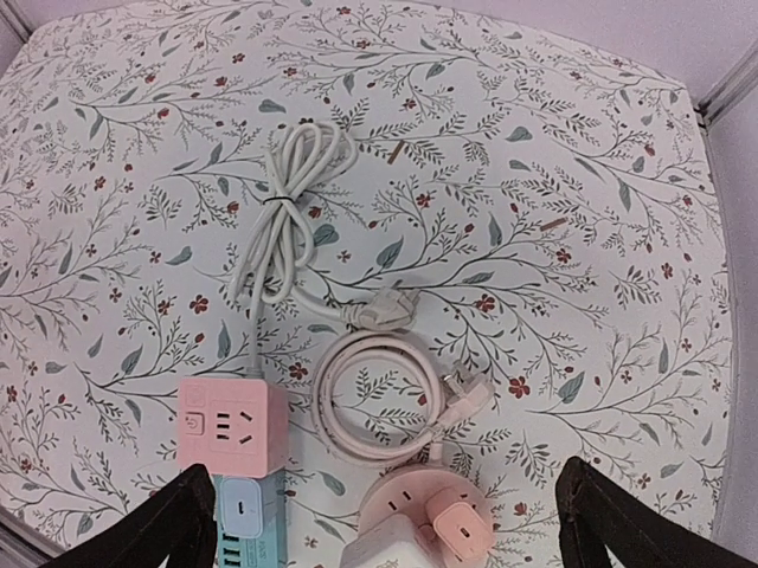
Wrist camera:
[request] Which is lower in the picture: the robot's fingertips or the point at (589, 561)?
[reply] The point at (589, 561)
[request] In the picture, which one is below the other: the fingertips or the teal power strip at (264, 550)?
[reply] The teal power strip at (264, 550)
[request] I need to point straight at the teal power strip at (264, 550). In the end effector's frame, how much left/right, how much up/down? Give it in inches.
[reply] Left 3.4 in / down 7.7 in
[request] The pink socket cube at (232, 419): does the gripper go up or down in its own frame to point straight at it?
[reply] Down
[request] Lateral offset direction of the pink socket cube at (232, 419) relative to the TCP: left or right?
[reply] Left
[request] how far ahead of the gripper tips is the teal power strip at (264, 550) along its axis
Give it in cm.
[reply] Approx. 7.7 cm
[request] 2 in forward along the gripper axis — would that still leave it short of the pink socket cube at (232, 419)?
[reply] Yes
